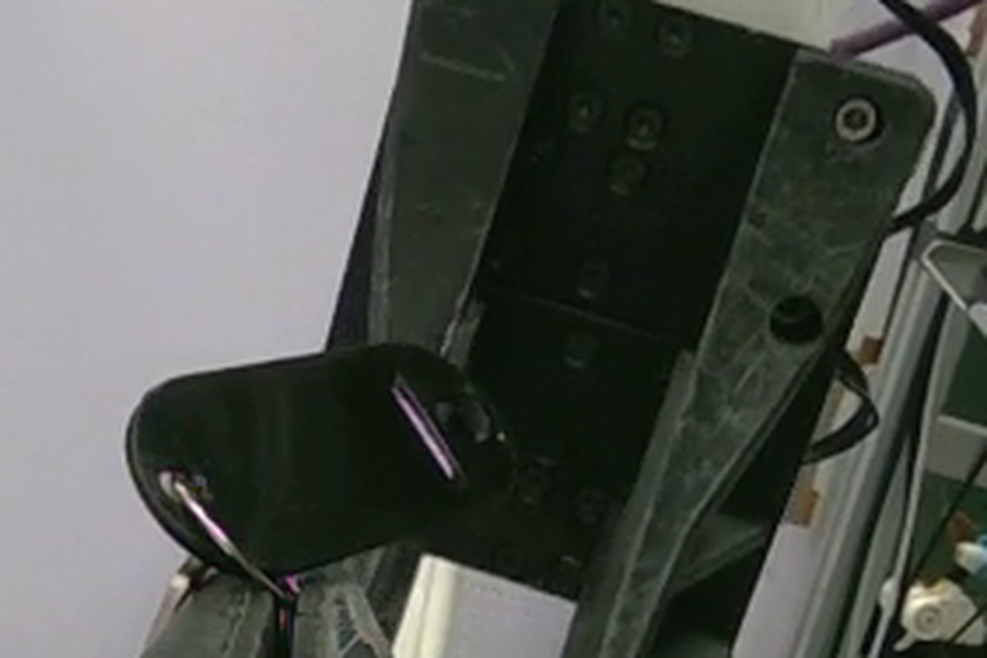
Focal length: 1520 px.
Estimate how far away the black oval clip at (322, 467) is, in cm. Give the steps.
Physical size: about 2.0 cm
Edge pixels: (283, 361), (355, 555)
Apparent size = sqrt((355 - 283)^2 + (555 - 361)^2) = 207 px
Distance = focal length * physical size / apparent size = 1520 * 2.0 / 207 = 14.7 cm
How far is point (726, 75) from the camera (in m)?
0.238
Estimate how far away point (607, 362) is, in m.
0.253
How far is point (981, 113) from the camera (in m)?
0.765
